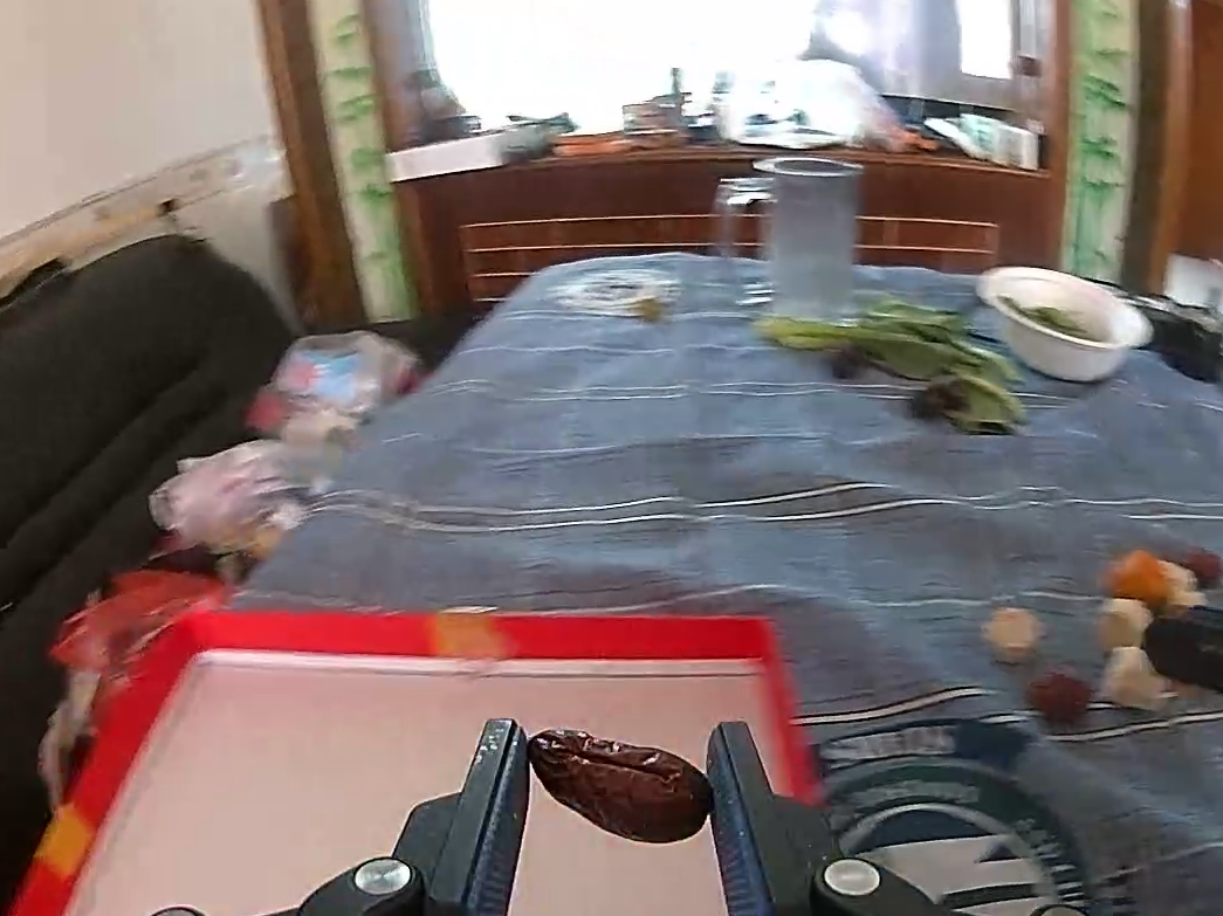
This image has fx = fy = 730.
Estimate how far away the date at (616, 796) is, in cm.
11.9
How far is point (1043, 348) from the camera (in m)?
0.466
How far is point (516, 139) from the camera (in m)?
1.080
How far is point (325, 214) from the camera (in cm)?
131.7
